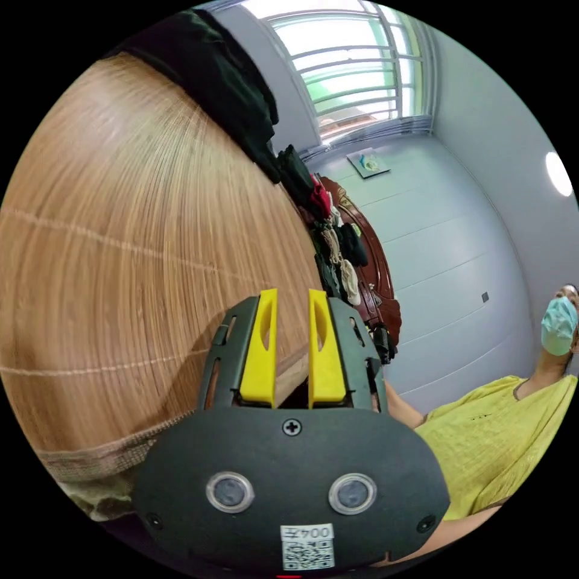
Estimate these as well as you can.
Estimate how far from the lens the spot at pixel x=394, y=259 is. ~204.9 cm
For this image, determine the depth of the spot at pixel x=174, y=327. ~12.8 cm
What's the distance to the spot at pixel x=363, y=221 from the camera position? ~216.6 cm
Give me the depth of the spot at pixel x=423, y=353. ~179.3 cm
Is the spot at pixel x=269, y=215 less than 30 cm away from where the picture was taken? no
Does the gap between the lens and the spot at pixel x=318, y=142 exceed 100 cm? yes
